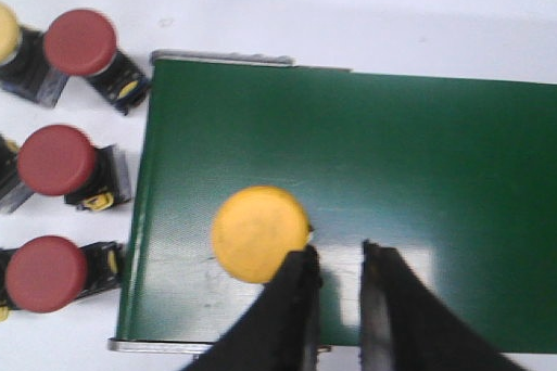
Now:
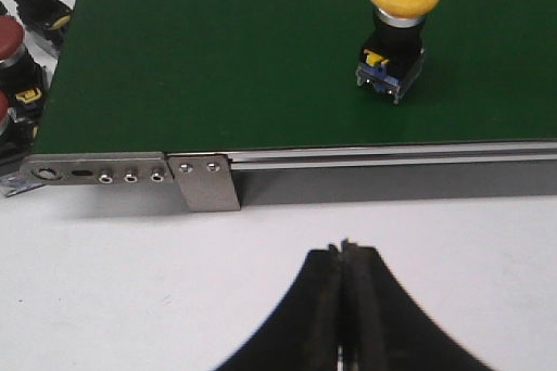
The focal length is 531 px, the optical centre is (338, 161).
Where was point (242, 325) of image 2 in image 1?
out of view
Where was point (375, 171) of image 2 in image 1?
hidden
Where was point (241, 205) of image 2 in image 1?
hidden
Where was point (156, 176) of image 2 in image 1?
hidden
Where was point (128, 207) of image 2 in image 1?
hidden
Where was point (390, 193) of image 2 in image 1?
hidden
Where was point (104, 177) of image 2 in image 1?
hidden
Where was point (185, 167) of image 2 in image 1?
hidden
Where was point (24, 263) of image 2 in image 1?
out of view
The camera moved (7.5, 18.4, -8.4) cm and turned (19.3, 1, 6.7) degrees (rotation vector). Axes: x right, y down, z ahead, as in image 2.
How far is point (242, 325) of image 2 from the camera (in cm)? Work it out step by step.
Same point in image 1: out of view, so can't triangulate
Depth by eye ≈ 32.4 cm
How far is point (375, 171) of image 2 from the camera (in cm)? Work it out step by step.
Same point in image 1: hidden, so can't triangulate
Depth by eye ≈ 38.2 cm
